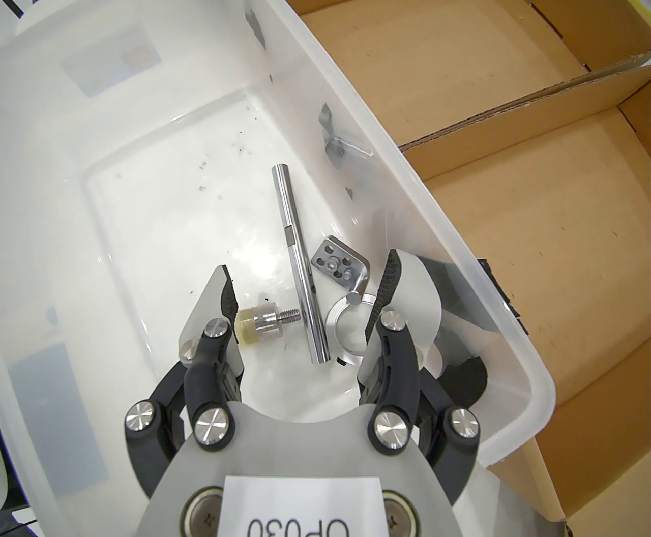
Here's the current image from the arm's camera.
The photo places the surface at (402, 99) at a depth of 0.212 m.
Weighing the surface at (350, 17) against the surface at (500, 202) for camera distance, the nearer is the surface at (500, 202).
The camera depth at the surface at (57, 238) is 0.204 m.
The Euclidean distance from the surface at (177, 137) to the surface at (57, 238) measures 0.132 m.
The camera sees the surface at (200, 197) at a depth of 0.203 m.
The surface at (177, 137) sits 0.213 m from the camera.
